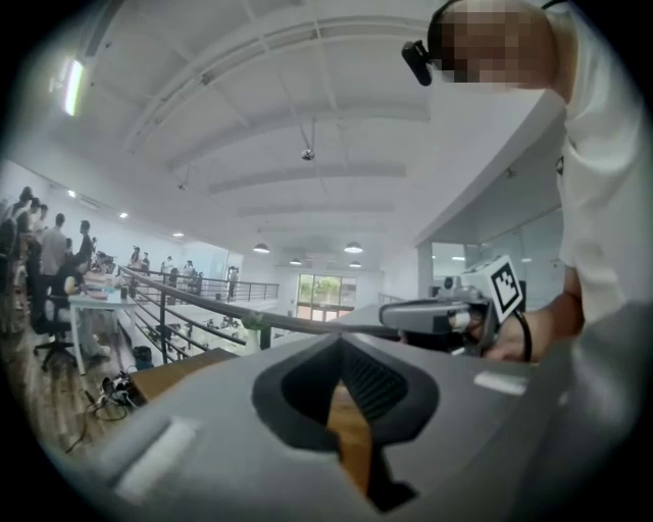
[INFO] point column 428, row 286 depth estimate: 3.10 metres.
[INFO] larger camera distance point column 460, row 170 or point column 391, row 204: Point column 391, row 204.
[INFO] point column 292, row 282 depth value: 7.35 metres.
[INFO] point column 288, row 118 observed depth: 1.90 metres.
[INFO] depth of point column 190, row 211: 3.51 metres.
[INFO] point column 342, row 306 distance from viewpoint: 7.10 metres.
